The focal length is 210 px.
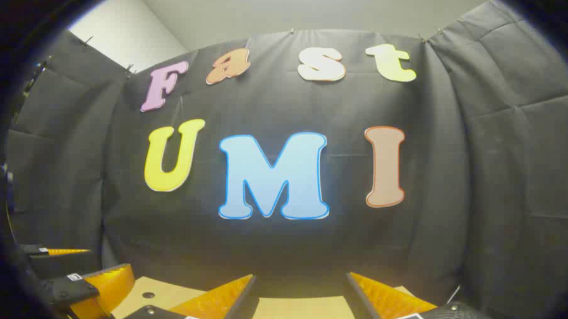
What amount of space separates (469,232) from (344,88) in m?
0.786

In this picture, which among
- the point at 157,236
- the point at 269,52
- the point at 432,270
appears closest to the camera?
the point at 432,270

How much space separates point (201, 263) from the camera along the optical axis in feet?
2.018

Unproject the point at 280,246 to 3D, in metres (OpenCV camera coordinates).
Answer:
(-0.012, 0.300, 0.592)

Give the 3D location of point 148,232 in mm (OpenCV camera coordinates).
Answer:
(-565, 301, 666)

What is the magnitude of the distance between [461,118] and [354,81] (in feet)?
1.584

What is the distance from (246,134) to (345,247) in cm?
53.4

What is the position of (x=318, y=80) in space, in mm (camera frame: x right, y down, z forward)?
(129, -359, 763)

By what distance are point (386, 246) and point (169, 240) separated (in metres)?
0.794

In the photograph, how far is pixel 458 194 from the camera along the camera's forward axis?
54.8 centimetres

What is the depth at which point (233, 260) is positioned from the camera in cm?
60.3

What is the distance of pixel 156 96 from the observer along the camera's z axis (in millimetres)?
843

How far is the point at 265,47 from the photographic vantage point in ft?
2.926

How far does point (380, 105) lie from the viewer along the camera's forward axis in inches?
27.53

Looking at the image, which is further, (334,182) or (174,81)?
(174,81)

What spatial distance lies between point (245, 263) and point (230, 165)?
0.369m

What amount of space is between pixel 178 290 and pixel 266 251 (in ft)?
1.382

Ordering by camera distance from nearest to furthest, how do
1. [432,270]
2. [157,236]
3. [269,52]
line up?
1. [432,270]
2. [157,236]
3. [269,52]

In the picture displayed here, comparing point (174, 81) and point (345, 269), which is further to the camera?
point (174, 81)

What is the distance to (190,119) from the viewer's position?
76.8cm

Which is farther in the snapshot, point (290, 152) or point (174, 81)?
point (174, 81)

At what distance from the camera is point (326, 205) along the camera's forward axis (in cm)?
59.3

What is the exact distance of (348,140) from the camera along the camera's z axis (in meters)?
0.652
